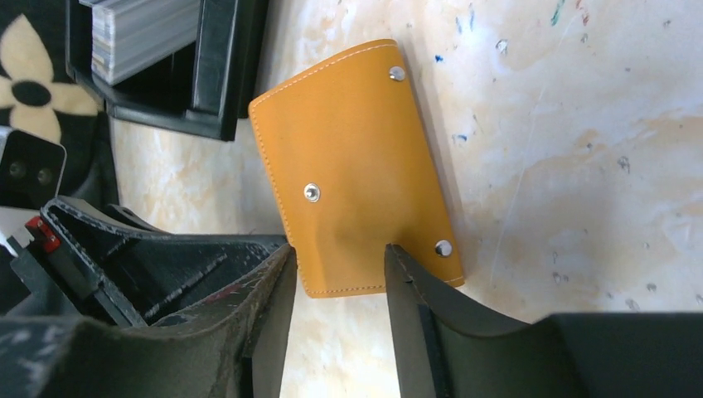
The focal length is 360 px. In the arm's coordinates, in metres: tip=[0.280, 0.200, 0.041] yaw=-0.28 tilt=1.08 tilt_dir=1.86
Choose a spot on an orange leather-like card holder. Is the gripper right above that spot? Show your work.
Orange leather-like card holder: pixel (340, 134)
Going straight down, the gripper lands at: (365, 247)
Error right in the image ~ -0.008 m
Error up in the image ~ 0.050 m
Image right, in the arm's axes = (cos(yaw), sin(yaw)) = (cos(-0.28), sin(-0.28)) = (0.961, -0.276)
Image up, in the arm's axes = (-sin(yaw), cos(yaw)) = (0.276, 0.961)
Move = error right * image right + error up * image up = -0.008 * (0.961, -0.276) + 0.050 * (0.276, 0.961) = (0.006, 0.050) m
New position = tip + move = (0.280, 0.200) + (0.006, 0.050) = (0.286, 0.250) m
Length of the move = sqrt(0.006**2 + 0.050**2) = 0.050 m
Lined up (within 0.02 m)? 0.050 >= 0.02, so no
